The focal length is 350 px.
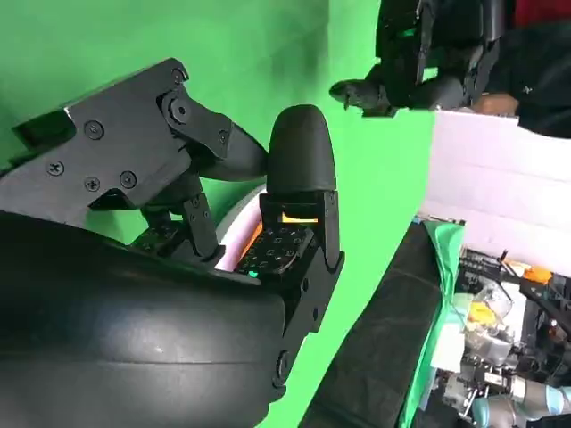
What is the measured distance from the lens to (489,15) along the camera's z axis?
0.682 feet

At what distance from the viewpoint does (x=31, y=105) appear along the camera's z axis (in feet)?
0.43

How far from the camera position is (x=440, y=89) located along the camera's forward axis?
0.21 meters

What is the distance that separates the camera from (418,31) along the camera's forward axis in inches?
8.34
